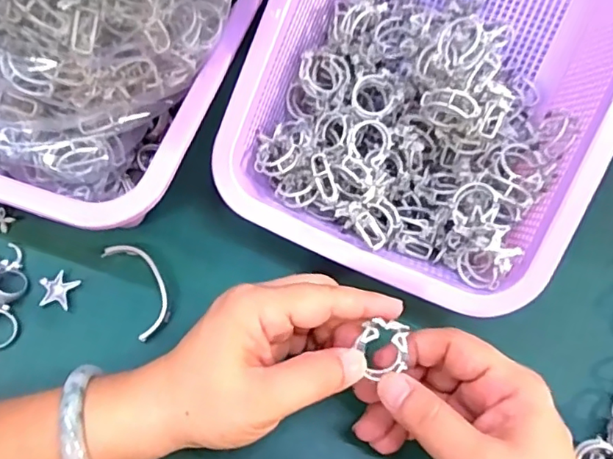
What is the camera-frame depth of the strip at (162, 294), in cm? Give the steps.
Edge pixels: (112, 245), (152, 336)
Real size parallel to the image plane ≈ 6.2 cm
Size in pixels = √((152 - 112)² + (336 - 245)²) = 99 px
Focal length ≈ 560 px
Distance = focal length × real size / size in pixels = 560 × 6.2 / 99 = 35.1 cm
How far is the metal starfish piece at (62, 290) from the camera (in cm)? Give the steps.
Edge pixels: (38, 281), (81, 281)
Real size parallel to the image plane ≈ 2.7 cm
Size in pixels = 81 - 38 = 43 px
Distance = focal length × real size / size in pixels = 560 × 2.7 / 43 = 35.2 cm
